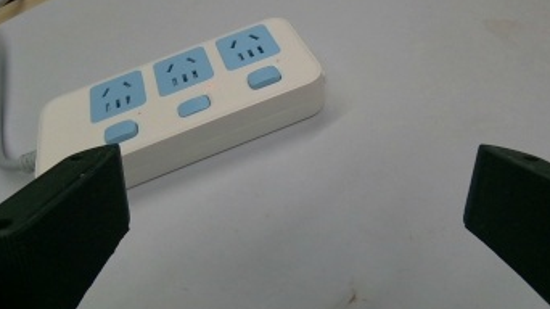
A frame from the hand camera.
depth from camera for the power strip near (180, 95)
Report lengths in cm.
19.8 cm

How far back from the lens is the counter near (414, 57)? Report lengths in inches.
8.9 in

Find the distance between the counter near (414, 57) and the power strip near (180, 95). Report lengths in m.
0.150 m

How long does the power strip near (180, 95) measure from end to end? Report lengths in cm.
16.4 cm

